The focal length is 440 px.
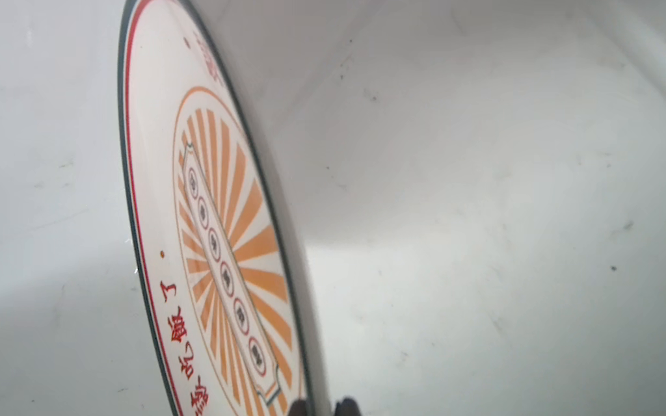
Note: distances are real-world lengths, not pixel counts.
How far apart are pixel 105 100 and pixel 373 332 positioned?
0.160m

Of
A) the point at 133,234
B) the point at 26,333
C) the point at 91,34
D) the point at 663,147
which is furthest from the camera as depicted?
the point at 26,333

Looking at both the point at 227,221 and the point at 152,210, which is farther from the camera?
the point at 152,210

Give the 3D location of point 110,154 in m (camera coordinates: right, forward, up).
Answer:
(-0.118, 0.228, 0.027)

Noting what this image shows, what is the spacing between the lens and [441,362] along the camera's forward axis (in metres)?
0.198

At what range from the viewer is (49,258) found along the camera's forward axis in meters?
0.287

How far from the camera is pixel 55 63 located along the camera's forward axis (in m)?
0.159

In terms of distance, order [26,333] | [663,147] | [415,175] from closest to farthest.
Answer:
[663,147], [415,175], [26,333]

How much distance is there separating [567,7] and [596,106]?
0.032 metres

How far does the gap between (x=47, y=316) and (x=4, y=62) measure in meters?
0.197

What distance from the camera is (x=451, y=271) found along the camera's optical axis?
18.7 cm

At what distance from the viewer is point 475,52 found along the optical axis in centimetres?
16.3

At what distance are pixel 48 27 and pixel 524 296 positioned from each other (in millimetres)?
194

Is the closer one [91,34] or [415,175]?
[91,34]

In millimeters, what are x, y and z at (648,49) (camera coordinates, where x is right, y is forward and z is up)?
(96, 132, 46)

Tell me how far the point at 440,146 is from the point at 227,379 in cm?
11.9

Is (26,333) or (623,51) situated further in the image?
(26,333)

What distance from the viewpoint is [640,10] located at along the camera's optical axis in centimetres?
13.1

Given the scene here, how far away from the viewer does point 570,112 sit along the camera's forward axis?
0.148 m

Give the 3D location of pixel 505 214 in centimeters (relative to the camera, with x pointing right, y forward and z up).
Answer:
(6.5, 16.9, -0.2)

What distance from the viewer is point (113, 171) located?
24.3 cm

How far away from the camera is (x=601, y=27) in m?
0.138

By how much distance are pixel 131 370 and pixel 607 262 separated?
11.66 inches
